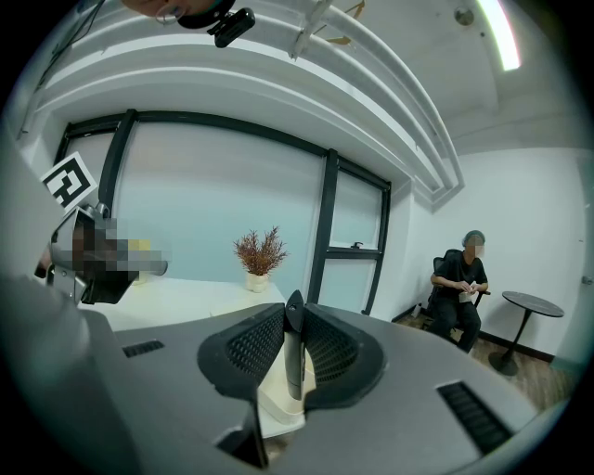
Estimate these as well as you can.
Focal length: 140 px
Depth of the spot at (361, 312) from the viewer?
Approx. 1570 millimetres
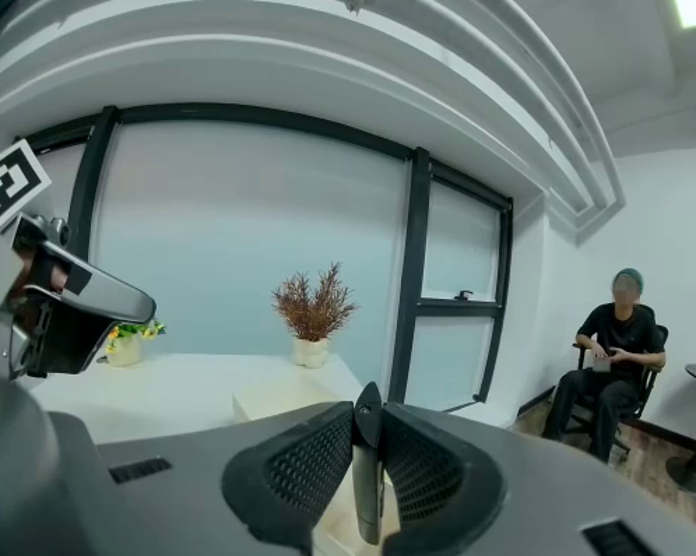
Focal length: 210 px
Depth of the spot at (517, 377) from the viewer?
Approx. 1139 millimetres
